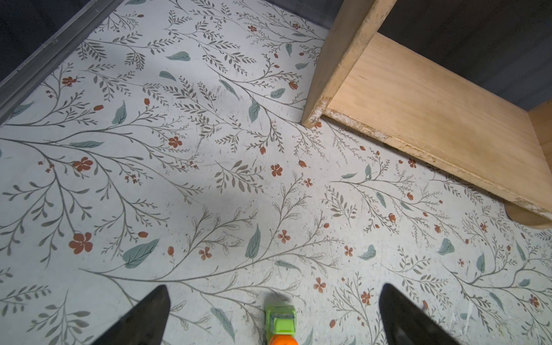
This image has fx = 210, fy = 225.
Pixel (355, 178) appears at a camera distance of three hundred six millimetres.
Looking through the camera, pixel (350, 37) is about one hundred ninety-nine millimetres away.
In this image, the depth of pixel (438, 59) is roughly four hundred seventy-eight millimetres.
